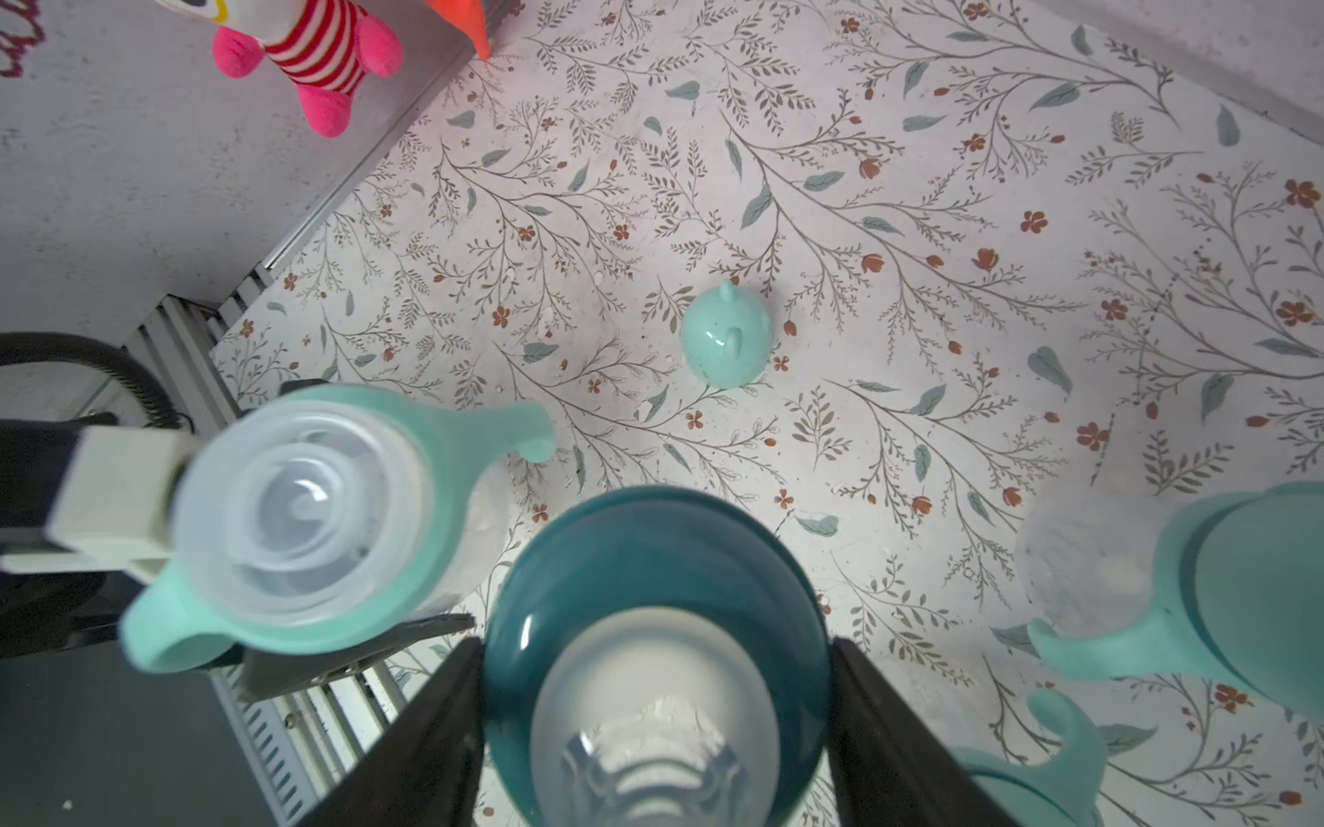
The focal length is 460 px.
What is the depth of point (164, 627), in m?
0.121
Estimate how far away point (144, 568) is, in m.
0.138
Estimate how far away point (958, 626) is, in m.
0.289
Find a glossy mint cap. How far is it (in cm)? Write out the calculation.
Location: (728, 325)
Endpoints: (695, 373), (758, 300)
Span in pixels = sqrt((758 - 695)**2 + (373 - 300)**2) = 96 px
Physical span ~ 6.3 cm
Distance from the camera = focal length * physical span / span in pixels = 460 * 6.3 / 96 = 30.2 cm
